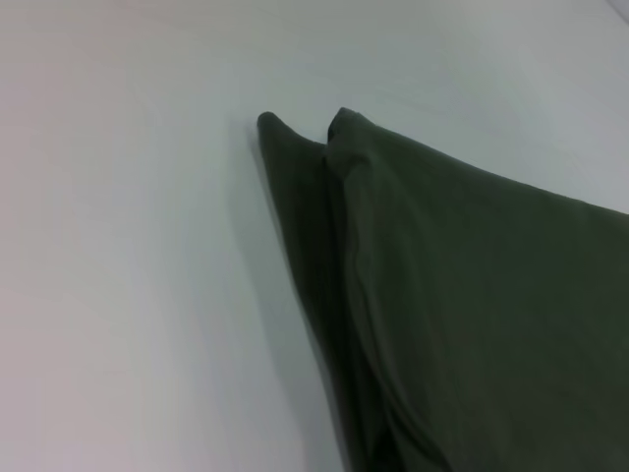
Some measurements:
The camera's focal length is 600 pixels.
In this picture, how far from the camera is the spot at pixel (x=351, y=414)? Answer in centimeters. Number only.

22.7

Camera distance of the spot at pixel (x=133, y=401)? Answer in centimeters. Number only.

18.8

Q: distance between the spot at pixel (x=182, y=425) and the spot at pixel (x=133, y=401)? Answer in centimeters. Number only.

1.7

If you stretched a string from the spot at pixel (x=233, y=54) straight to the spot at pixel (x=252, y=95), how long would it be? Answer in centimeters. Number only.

3.5

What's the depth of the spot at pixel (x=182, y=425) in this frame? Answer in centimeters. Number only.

19.1

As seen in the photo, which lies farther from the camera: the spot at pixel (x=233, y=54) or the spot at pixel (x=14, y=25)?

spot at pixel (x=233, y=54)

